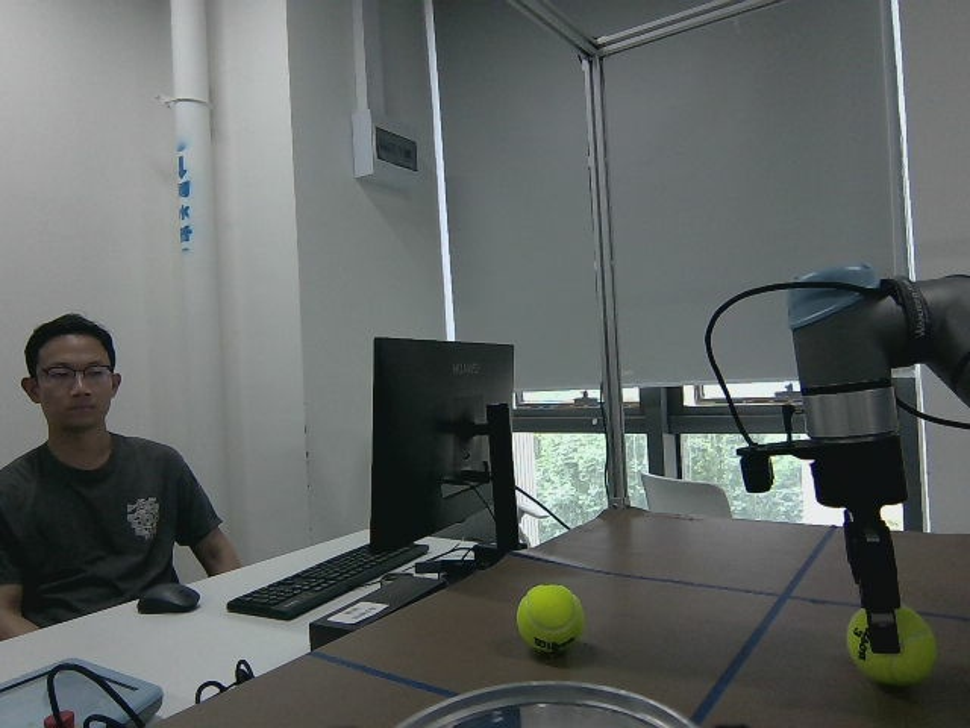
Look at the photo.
Judging by the image, how wide do you think the felt ball at (550, 618) is, in mm? Number only.

67

